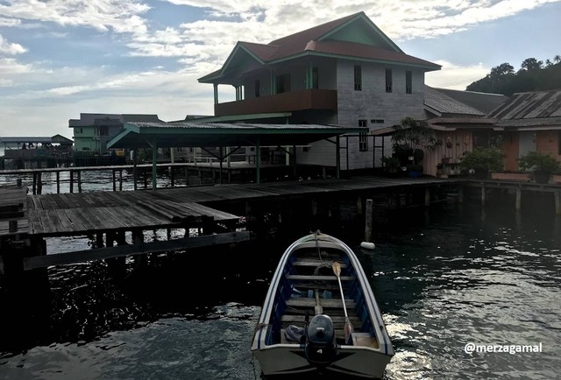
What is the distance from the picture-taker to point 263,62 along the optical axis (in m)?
31.3

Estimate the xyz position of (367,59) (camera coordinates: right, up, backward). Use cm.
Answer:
(571, 852, -2953)

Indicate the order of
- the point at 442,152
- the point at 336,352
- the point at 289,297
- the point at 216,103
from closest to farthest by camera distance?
the point at 336,352
the point at 289,297
the point at 442,152
the point at 216,103

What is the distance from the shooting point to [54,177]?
185 ft

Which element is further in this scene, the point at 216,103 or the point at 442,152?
the point at 216,103

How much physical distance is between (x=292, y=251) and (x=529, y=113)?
2377 centimetres

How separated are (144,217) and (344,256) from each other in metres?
6.05

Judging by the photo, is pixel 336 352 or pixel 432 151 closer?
pixel 336 352

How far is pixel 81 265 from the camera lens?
15727mm

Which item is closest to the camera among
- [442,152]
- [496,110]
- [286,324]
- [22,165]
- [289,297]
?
[286,324]

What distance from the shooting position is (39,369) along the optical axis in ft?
28.9

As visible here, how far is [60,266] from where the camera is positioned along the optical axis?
51.8ft

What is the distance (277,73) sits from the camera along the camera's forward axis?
3406 cm

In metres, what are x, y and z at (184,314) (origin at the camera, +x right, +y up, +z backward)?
(-2.44, -3.17, -11.46)

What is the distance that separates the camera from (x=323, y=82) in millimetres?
30438

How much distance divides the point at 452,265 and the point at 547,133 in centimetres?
1665

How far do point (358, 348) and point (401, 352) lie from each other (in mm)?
2849

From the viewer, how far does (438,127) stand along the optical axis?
26.3 metres

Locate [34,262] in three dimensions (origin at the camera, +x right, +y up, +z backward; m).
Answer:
(-5.59, -1.64, -10.26)

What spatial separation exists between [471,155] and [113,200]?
65.9ft

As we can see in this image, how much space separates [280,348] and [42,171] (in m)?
24.6

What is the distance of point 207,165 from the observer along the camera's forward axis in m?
34.4

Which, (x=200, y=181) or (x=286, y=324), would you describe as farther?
(x=200, y=181)
